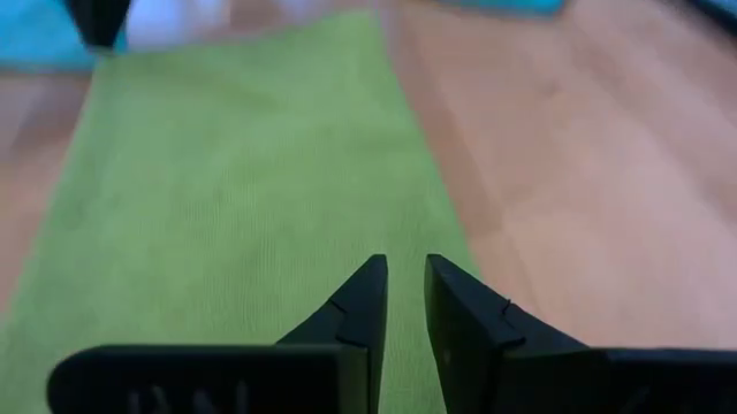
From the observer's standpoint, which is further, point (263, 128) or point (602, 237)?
point (263, 128)

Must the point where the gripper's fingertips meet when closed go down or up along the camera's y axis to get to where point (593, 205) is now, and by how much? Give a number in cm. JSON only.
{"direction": "up", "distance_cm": 2.2}

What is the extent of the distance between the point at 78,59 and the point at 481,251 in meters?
0.335

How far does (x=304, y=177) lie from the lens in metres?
0.199

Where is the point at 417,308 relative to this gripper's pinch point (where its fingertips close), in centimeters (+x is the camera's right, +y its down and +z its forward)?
(0.8, 2.0, 4.1)

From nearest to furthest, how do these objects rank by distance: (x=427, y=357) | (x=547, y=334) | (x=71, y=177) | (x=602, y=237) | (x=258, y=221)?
(x=547, y=334) → (x=427, y=357) → (x=602, y=237) → (x=258, y=221) → (x=71, y=177)

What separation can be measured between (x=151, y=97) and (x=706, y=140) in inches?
13.07

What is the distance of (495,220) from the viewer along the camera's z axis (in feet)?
0.568

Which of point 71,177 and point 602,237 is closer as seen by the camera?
point 602,237

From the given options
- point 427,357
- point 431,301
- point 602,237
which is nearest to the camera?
point 431,301

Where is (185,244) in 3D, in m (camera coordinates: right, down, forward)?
(-0.090, 0.016, 0.180)

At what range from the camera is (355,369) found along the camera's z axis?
43 millimetres

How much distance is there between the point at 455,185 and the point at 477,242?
3.3 cm

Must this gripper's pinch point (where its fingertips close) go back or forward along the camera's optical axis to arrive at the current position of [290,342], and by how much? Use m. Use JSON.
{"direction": "back", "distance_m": 0.051}

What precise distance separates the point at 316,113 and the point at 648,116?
188 millimetres

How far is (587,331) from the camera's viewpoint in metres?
0.140

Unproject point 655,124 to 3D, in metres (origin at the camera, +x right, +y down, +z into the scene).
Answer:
(0.153, -0.046, 0.199)

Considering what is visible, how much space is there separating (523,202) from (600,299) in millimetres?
53

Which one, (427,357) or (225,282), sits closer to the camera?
(427,357)

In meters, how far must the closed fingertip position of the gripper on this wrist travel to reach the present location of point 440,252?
0.059

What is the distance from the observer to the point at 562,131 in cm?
20.1

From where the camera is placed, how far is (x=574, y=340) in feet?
0.201

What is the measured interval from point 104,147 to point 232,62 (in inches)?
4.03

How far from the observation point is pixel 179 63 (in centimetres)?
27.5

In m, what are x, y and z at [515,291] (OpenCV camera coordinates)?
(0.059, 0.033, 0.152)

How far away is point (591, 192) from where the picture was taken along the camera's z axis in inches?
6.95

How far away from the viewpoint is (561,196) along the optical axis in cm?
17.7
